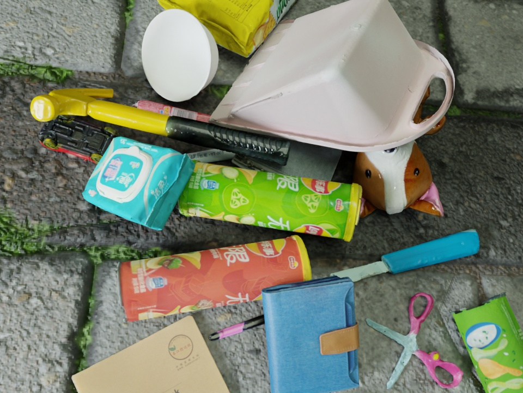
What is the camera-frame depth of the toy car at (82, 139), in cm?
64.4
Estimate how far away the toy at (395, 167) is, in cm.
66.0
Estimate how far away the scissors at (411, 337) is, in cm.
62.0
